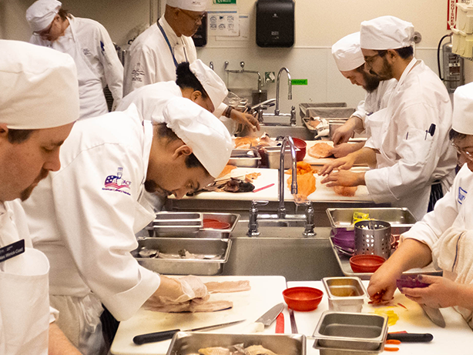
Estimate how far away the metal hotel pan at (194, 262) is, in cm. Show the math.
Opposite edges: (133, 255), (227, 257)
Actual size ≈ 34.9 cm
Apparent size = sqrt((227 - 133)^2 + (257 - 255)^2) = 94 px
Focal length ≈ 920 px
Distance = focal length * actual size / apparent size = 920 * 34.9 / 94 = 341.6 cm
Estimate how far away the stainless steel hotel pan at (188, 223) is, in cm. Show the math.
Opposite edges: (150, 224), (234, 225)
Actual size ≈ 34.3 cm
Apparent size = sqrt((234 - 150)^2 + (225 - 224)^2) = 84 px
Distance = focal length * actual size / apparent size = 920 * 34.3 / 84 = 375.7 cm
